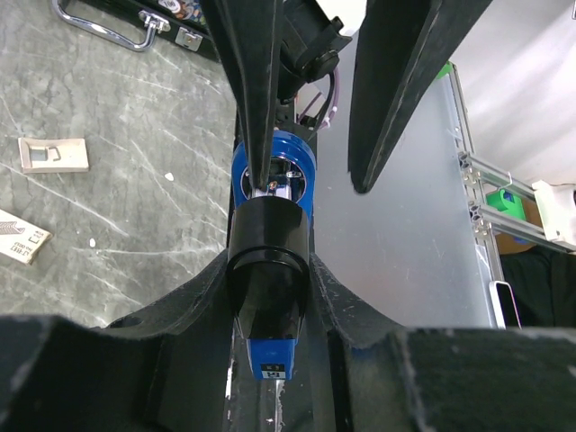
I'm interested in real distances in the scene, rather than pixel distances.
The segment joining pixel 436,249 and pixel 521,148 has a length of 96.0 centimeters.
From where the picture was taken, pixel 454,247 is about 63.9 centimeters away.
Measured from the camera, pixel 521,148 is 128.4 centimeters away.
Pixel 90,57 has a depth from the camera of 38.5 centimeters.
